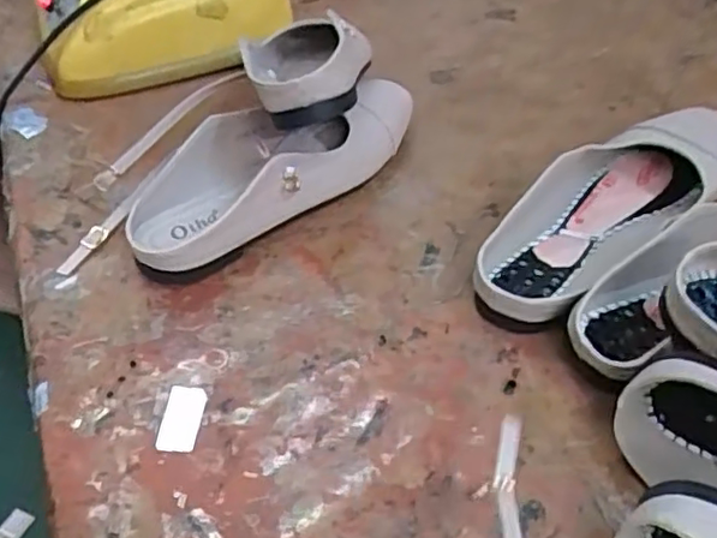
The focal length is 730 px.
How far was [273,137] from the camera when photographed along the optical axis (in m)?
0.55

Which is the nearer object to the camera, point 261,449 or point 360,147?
point 261,449

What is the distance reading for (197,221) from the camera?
489 mm

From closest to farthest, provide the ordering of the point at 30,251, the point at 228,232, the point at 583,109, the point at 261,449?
1. the point at 261,449
2. the point at 228,232
3. the point at 30,251
4. the point at 583,109

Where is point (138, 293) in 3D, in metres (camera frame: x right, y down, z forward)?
(-0.138, 0.016, 0.465)

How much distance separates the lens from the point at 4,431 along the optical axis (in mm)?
1354

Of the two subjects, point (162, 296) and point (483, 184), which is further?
point (483, 184)

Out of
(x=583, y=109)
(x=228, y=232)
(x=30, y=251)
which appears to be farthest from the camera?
(x=583, y=109)

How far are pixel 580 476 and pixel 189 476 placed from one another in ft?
0.65

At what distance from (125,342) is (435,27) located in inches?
16.60

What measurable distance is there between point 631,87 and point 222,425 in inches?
16.83

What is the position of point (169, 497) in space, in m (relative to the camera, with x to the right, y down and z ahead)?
(-0.094, 0.114, 0.366)

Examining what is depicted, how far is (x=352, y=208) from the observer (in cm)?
51.2

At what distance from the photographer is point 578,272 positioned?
1.478ft

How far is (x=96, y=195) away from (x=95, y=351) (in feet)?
0.47

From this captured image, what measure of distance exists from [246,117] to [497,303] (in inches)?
9.03

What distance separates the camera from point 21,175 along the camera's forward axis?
1.835 ft

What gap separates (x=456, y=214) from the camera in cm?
50.4

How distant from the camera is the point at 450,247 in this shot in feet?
1.59

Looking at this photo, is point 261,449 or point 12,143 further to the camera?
point 12,143

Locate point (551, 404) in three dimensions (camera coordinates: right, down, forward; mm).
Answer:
(106, 74, 399)

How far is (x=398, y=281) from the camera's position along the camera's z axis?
46.7 centimetres

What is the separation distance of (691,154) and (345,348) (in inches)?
10.29
